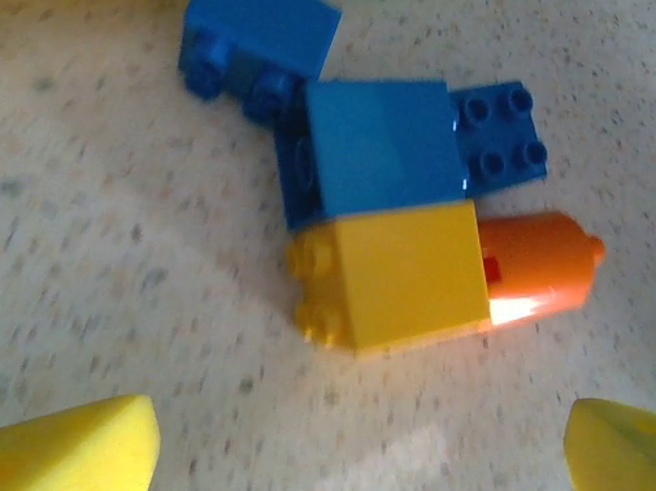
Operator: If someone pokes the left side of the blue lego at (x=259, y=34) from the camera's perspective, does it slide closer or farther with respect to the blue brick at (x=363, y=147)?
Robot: closer
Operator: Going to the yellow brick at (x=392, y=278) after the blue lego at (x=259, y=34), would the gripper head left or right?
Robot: right
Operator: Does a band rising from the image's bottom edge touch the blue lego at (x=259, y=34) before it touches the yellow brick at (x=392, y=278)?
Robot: no
